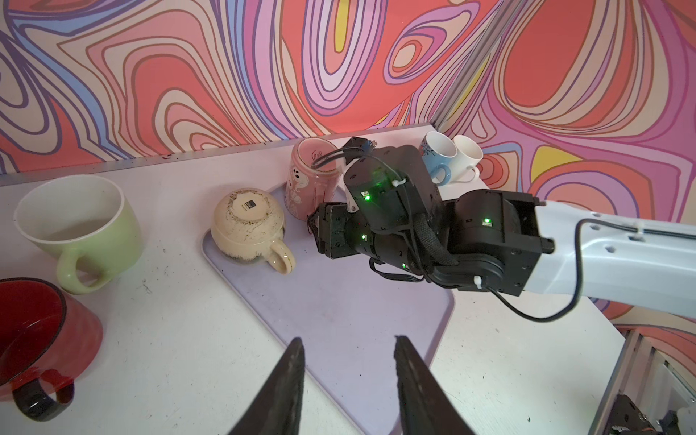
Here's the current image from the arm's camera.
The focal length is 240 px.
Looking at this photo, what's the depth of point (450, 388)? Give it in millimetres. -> About 371 millimetres.
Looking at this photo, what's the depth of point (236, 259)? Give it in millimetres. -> About 338 millimetres.
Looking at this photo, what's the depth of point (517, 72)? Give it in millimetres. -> About 647 millimetres.
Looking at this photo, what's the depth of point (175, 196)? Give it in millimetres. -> About 404 millimetres.
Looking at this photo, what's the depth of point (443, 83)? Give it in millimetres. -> About 745 millimetres.
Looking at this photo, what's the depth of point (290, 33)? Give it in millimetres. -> About 429 millimetres.
